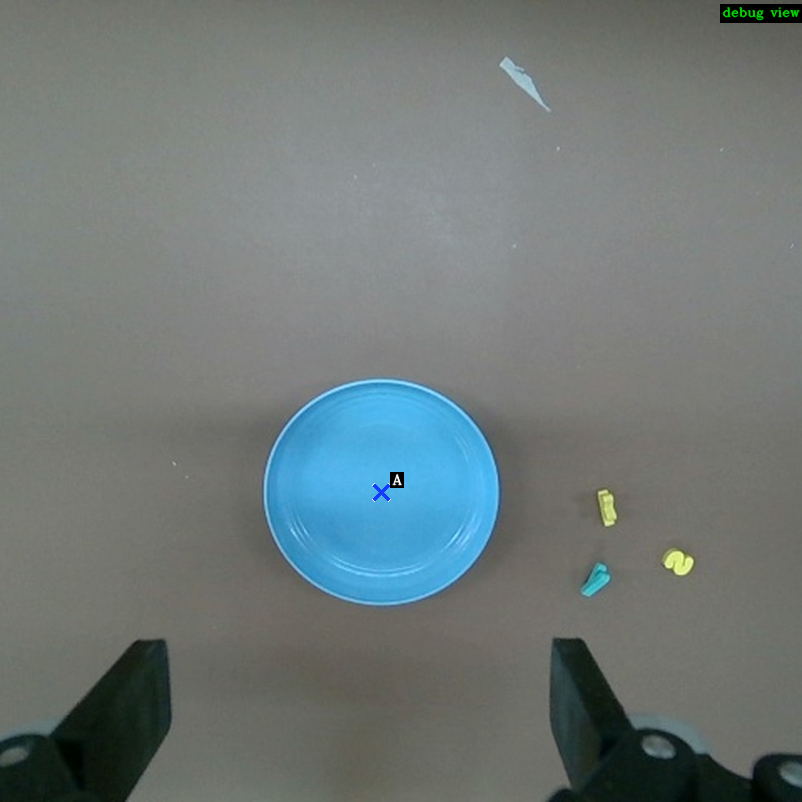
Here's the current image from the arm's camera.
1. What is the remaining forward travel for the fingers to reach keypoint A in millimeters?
402 millimetres more.
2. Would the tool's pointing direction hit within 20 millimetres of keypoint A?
no
